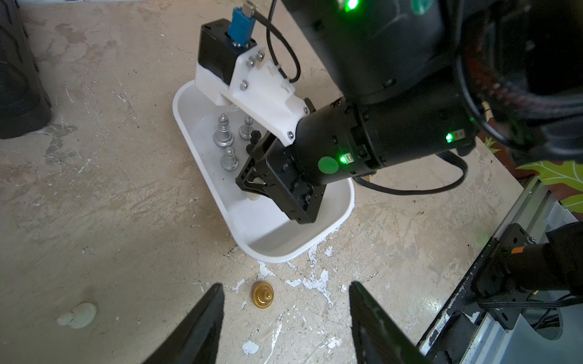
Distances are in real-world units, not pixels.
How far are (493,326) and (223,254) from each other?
1.364 feet

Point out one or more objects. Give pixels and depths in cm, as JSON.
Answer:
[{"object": "storage box", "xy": [274, 257], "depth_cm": 20.4}]

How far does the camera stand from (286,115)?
6.16 inches

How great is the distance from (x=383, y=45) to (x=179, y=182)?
273 mm

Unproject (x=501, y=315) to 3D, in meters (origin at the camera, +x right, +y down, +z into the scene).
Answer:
(0.327, 0.198, 0.314)

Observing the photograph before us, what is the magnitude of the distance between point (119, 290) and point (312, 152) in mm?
241

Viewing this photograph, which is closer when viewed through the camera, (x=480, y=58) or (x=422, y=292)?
(x=480, y=58)

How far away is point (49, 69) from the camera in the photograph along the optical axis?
11.38 inches

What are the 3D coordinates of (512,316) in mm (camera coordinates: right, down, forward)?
(349, 202, 318)

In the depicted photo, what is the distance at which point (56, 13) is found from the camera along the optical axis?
33.2 centimetres

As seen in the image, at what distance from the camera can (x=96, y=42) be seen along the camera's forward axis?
32.9cm

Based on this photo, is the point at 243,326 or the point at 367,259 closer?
the point at 243,326

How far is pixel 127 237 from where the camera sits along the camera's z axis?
0.234 meters

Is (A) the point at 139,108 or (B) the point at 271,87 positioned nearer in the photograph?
(B) the point at 271,87

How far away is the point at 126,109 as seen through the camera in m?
0.296

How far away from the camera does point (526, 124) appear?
8.3 cm

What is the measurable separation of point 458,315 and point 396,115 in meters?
0.352

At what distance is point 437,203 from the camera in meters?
0.385
